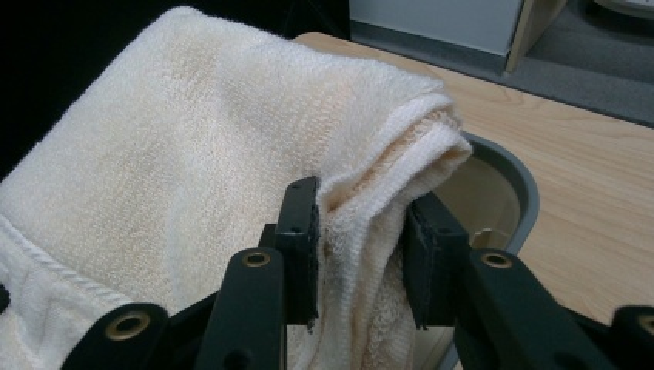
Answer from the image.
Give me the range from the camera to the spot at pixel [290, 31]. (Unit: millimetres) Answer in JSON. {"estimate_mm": 1234}
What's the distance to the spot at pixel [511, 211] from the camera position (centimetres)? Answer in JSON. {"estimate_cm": 16.2}
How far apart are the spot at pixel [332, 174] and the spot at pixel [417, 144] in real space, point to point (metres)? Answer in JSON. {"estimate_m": 0.024}
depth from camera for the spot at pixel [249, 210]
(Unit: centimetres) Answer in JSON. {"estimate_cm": 12.1}
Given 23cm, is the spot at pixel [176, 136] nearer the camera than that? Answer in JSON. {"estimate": true}
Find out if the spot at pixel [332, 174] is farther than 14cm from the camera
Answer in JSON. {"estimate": false}
